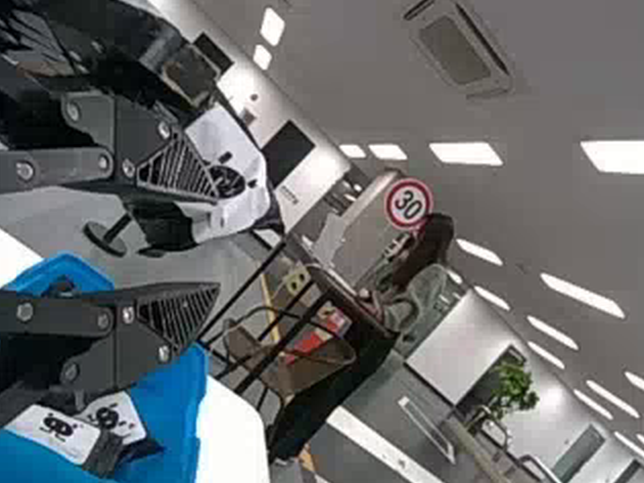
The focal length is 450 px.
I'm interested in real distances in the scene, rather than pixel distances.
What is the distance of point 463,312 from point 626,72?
5.41 m

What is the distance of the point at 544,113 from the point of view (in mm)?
2961

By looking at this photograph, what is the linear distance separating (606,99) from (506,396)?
5.73 m

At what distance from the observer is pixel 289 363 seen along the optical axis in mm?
2227

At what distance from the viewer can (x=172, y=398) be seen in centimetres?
56.3

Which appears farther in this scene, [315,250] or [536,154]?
[536,154]

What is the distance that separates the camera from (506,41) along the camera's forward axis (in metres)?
2.72

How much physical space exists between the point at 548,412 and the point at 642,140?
589.9cm

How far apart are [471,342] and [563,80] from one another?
5290 millimetres

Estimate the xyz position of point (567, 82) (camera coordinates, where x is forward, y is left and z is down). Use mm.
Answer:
(2580, -1498, -971)

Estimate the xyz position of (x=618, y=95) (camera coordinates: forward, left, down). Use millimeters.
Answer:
(2353, -1669, -826)

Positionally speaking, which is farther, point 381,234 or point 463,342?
point 463,342

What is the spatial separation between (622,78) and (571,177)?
114.1cm

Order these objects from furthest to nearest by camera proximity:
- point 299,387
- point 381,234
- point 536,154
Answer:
1. point 381,234
2. point 536,154
3. point 299,387

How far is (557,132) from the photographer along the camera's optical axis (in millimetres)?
3010

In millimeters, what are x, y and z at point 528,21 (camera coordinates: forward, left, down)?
(2452, -1191, -1272)

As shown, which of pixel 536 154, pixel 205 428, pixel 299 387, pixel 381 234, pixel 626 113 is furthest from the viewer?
pixel 381 234

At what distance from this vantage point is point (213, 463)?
0.59 metres

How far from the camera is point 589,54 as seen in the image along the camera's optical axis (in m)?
2.29

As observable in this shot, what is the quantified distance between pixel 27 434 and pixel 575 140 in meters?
3.36

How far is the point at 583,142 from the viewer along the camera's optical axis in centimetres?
285.3

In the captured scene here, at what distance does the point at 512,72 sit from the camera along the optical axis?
2.87 meters

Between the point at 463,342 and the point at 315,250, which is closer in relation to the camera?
the point at 315,250
